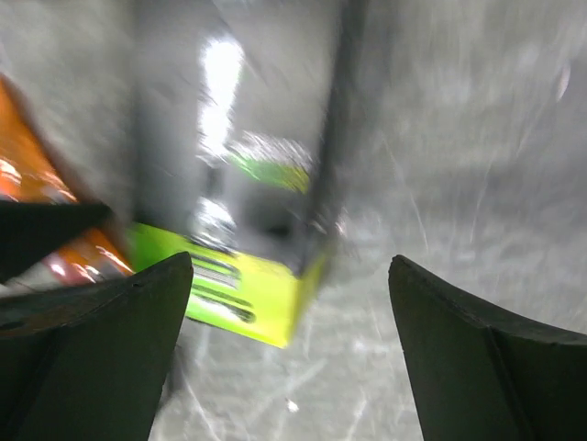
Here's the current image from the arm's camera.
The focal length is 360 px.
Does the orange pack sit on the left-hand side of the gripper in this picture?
Yes
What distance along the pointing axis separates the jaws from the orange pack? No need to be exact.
0.10 meters
